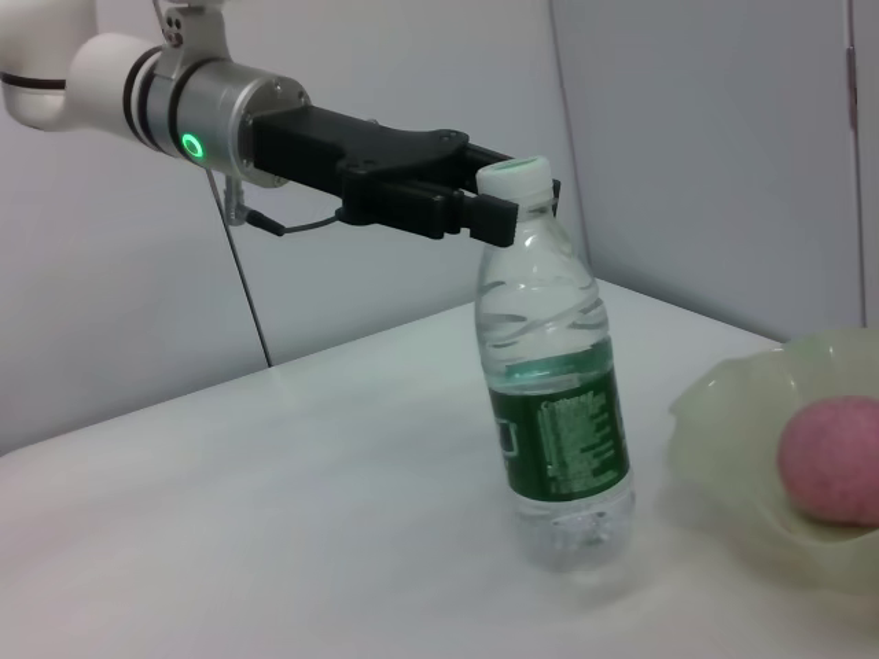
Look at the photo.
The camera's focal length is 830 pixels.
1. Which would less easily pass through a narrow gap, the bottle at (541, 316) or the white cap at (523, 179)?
the bottle
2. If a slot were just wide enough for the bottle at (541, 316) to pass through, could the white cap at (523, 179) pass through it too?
yes
